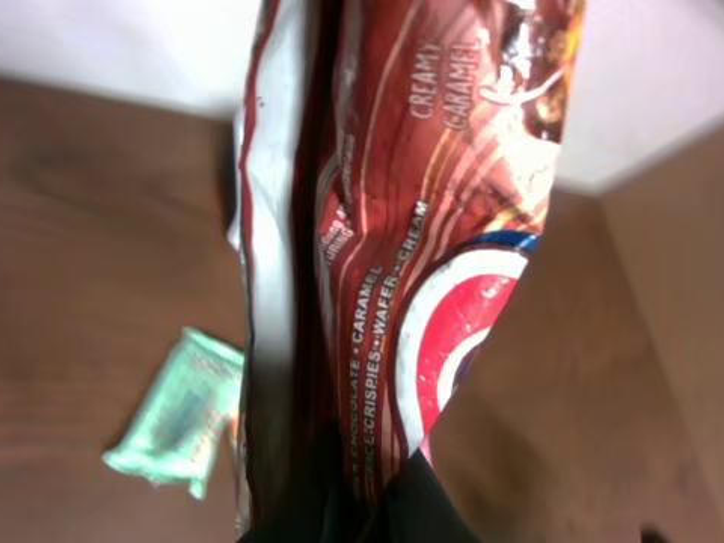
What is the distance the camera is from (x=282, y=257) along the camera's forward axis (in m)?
0.10

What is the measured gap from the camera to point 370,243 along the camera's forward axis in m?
0.09

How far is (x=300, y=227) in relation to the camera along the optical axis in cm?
10.3

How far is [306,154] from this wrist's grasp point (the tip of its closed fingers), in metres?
0.06

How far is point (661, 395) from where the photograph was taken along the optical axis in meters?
0.87

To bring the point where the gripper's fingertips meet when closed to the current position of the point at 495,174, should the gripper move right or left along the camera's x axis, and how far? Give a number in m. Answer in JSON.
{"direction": "right", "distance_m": 0.025}

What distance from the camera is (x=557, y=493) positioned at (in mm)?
640

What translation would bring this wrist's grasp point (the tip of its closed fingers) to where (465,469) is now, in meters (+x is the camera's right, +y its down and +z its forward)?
(0.122, 0.198, 0.476)

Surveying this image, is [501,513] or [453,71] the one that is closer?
[453,71]

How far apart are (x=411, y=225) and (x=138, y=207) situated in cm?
45.2

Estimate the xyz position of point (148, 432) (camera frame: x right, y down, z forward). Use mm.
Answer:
(-178, 134, 403)

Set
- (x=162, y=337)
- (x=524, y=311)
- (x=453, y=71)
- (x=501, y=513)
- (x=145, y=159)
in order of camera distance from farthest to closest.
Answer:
(x=524, y=311), (x=501, y=513), (x=145, y=159), (x=162, y=337), (x=453, y=71)

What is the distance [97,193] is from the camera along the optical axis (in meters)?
0.45

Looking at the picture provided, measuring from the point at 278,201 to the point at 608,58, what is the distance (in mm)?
650

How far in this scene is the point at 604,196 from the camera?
101.2 cm

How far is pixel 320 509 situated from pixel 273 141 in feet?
0.23

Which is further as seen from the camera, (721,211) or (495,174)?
(721,211)

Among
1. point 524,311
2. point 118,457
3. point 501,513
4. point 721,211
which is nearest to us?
point 118,457

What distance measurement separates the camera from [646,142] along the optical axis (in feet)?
2.80

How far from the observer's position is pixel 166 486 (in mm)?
399

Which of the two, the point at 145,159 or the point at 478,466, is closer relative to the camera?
the point at 145,159

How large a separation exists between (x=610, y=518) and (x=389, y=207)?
77.2 centimetres

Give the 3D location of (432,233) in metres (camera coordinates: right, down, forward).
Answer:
(0.012, -0.007, 0.083)

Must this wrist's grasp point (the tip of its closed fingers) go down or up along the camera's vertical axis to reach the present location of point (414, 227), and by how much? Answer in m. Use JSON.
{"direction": "up", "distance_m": 0.042}

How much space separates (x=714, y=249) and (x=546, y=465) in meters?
0.52

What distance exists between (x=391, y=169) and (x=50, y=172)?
46.1 centimetres

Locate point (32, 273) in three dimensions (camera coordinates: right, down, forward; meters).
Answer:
(-0.275, 0.002, 0.401)
